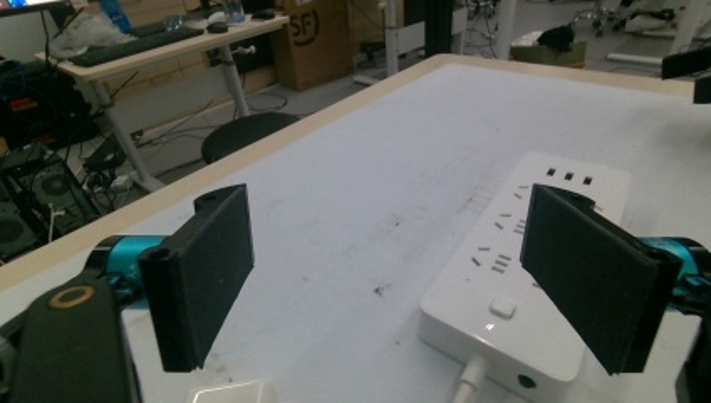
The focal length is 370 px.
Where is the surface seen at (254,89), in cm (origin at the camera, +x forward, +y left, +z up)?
(268.4, 75.2, 82.5)

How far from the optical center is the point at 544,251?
0.096m

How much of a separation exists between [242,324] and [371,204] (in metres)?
0.161

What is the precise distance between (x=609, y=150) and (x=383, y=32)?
3.022 metres

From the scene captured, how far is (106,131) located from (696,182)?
2729mm

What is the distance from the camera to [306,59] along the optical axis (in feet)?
8.464

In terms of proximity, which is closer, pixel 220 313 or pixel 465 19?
pixel 220 313

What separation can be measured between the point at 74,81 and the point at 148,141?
1.726 ft

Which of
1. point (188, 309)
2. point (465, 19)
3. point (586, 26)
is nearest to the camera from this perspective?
point (188, 309)

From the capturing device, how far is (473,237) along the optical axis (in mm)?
259

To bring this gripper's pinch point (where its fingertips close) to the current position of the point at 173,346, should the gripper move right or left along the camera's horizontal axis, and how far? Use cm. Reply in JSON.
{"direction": "left", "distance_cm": 4.4}

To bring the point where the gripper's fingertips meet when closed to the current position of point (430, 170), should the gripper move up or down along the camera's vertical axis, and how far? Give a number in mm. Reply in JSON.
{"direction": "up", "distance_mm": 41}

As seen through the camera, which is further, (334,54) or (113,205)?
(334,54)

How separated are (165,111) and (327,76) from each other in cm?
140.1

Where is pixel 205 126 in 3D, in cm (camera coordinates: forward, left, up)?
(222.9, 92.3, 45.9)

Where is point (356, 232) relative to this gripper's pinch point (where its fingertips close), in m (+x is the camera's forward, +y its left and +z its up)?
(0.208, 0.009, -0.020)

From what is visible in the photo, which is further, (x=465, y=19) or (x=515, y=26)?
(x=515, y=26)

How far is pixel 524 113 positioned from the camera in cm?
48.2

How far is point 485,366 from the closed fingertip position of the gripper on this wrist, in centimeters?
13.2

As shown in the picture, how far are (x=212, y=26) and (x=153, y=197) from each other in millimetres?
1188

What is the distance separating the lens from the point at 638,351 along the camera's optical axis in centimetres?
6.8

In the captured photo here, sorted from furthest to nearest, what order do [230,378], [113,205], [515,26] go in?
[515,26], [113,205], [230,378]

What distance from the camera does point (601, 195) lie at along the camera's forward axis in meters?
0.283

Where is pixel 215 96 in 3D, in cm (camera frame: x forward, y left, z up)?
(180.9, 70.0, 52.3)

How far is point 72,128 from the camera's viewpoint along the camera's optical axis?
2.141 m

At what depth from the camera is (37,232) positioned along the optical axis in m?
1.178

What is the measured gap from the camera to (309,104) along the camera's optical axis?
2416 millimetres
